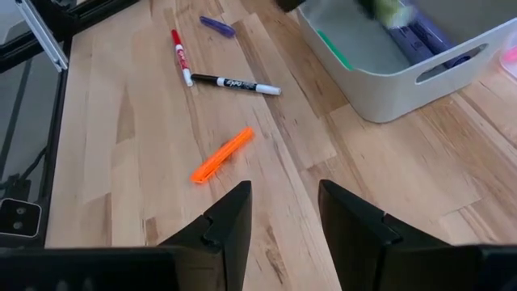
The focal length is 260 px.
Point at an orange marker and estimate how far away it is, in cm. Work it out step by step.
Position in the image: (211, 165)
Edges: (194, 181), (251, 128)
Size in pixels = sqrt((251 - 194)^2 + (181 - 128)^2) = 78 px
Real size: about 8.6 cm
Distance from the camera = focal length * real size / size in pixels = 260 * 8.6 / 78 = 28.7 cm
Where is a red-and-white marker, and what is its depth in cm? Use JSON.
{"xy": [180, 52], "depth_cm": 40.1}
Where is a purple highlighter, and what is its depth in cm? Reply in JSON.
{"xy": [415, 49], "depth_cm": 27.2}
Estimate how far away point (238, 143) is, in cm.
29.6
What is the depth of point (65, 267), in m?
0.036
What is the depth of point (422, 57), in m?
0.265
